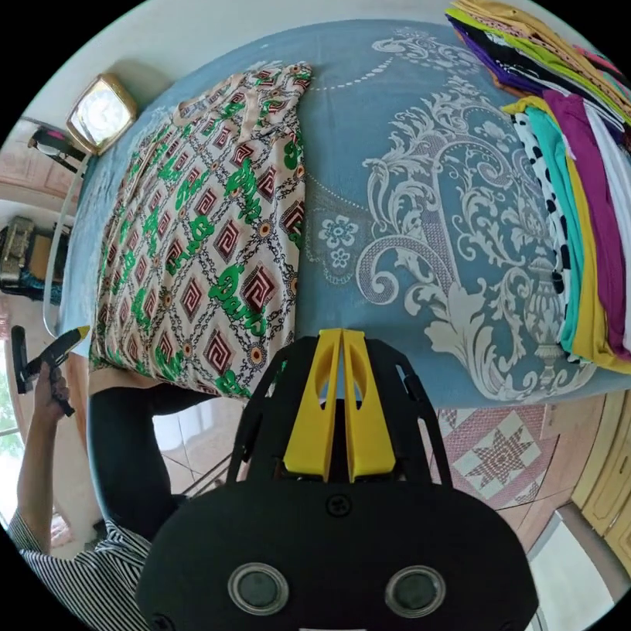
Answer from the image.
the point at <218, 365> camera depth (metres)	0.317
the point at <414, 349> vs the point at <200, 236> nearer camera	point at <414, 349>
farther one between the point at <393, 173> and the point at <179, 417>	point at <179, 417>
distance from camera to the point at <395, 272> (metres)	0.256
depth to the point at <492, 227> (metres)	0.222
